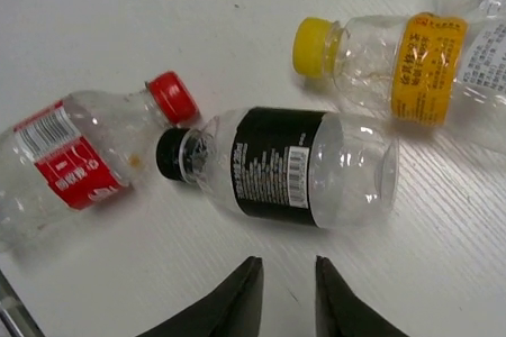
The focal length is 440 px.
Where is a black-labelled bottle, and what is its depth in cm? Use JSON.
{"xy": [313, 167], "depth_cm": 20.7}
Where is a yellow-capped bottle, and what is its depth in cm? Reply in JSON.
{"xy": [498, 82], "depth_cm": 20.0}
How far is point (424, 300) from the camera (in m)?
0.262
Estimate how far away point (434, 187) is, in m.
0.263
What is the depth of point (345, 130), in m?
0.210
